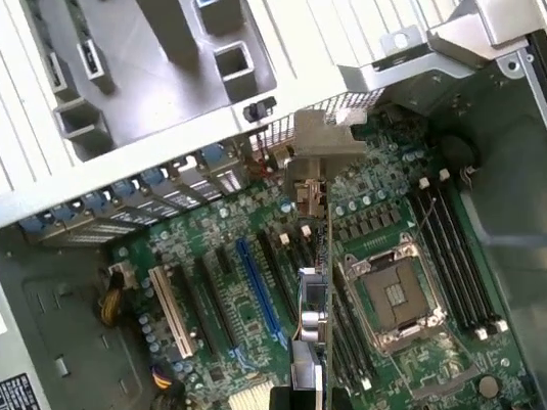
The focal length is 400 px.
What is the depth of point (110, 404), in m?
0.287
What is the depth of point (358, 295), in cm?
37.1
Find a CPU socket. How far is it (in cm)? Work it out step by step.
Position in the image: (391, 284)
Opposite edges: (379, 254), (413, 339)
Size in pixels = sqrt((413 - 379)^2 + (339 - 254)^2) = 92 px
True size ≈ 8.4 cm
Depth = focal length * true size / size in pixels = 400 * 8.4 / 92 = 36.5 cm
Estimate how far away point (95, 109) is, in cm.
37.1
